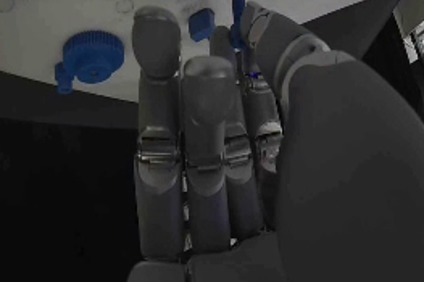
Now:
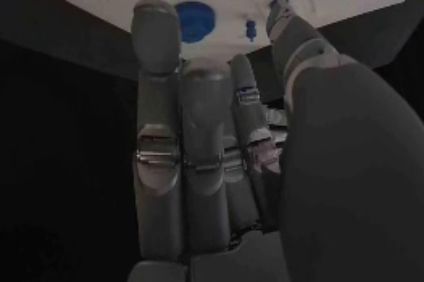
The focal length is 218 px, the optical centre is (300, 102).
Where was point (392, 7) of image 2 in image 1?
[355, 5]
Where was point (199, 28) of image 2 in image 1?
[100, 64]
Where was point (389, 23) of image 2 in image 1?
[352, 24]
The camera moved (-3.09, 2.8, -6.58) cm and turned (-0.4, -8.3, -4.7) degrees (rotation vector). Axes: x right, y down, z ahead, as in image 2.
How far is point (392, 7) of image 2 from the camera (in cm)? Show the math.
Match in image 1: (355, 5)
Lens distortion: too large to triangulate
Depth by eye ≈ 35.2 cm
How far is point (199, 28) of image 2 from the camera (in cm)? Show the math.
Match in image 1: (100, 64)
Lens distortion: too large to triangulate
Depth by eye ≈ 23.3 cm
